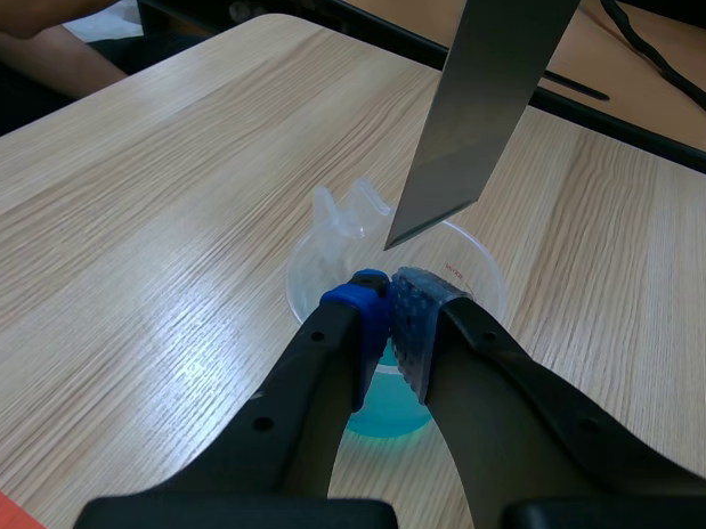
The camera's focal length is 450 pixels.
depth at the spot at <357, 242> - 23.6 centimetres
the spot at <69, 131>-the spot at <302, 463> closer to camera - the spot at <302, 463>
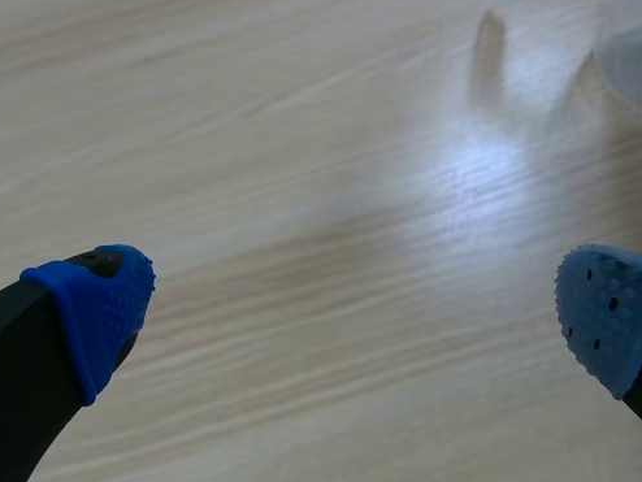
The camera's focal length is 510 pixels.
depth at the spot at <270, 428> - 21.2 centimetres
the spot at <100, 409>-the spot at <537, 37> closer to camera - the spot at <100, 409>
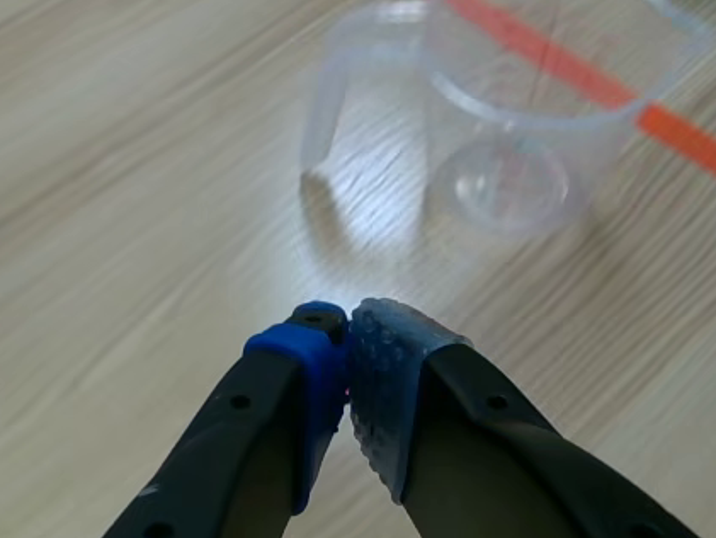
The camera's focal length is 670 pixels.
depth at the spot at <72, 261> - 30.1 centimetres
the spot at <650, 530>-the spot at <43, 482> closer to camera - the spot at <650, 530>
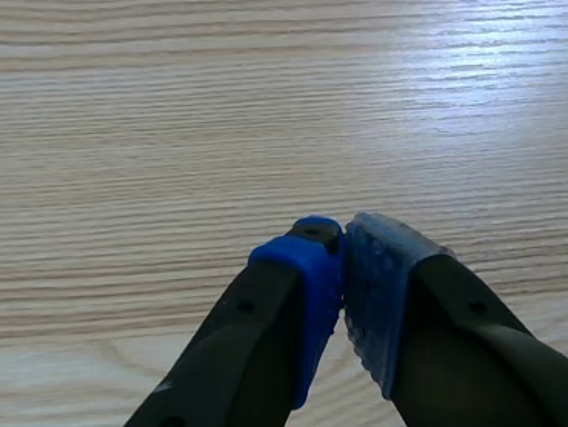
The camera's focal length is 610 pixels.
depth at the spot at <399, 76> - 19.8 centimetres
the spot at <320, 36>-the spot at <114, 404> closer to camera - the spot at <114, 404>
